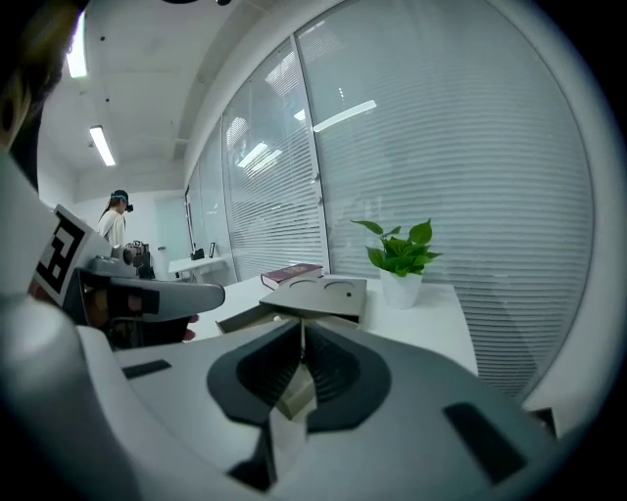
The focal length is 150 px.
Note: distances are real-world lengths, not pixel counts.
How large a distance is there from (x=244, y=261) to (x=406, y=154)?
124.5 centimetres

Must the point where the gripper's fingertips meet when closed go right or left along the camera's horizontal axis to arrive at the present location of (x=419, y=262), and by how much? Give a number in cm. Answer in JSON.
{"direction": "right", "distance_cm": 24.4}

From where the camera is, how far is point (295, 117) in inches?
23.92

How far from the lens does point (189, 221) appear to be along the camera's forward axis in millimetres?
2545

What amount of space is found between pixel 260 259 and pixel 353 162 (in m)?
0.828

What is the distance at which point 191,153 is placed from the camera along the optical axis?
6.521 ft

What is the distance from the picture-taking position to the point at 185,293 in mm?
124

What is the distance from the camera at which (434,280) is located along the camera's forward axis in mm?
389

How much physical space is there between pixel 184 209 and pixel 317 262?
11.322 ft

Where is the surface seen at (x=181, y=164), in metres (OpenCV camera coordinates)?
(-2.980, -1.983, 2.545)

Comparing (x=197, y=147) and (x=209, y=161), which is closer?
(x=209, y=161)

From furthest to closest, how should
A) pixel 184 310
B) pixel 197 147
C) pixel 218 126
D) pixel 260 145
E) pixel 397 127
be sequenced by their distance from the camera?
pixel 197 147
pixel 218 126
pixel 260 145
pixel 397 127
pixel 184 310

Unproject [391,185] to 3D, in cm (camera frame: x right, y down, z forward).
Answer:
(27.7, -21.3, 43.4)

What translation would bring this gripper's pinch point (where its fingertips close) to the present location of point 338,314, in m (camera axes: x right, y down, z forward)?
(0.063, 0.071, 0.155)

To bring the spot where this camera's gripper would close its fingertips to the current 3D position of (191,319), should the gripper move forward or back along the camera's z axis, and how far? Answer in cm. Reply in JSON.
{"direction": "forward", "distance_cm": 2.9}

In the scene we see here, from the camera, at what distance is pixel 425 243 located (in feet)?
0.995

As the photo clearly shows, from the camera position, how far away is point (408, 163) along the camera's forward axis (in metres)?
0.383

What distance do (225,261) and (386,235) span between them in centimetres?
155.7

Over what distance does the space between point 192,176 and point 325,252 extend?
290.4 cm

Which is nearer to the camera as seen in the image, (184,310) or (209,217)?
(184,310)

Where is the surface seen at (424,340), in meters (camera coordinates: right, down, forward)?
(0.205, 0.161, 0.197)

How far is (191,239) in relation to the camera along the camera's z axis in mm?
2620

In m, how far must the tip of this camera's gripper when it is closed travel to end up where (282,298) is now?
0.256

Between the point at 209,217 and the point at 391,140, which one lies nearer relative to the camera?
the point at 391,140

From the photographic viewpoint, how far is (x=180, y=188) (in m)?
2.604

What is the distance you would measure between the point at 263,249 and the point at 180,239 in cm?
279.9

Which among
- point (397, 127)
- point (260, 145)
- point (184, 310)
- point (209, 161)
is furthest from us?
point (209, 161)
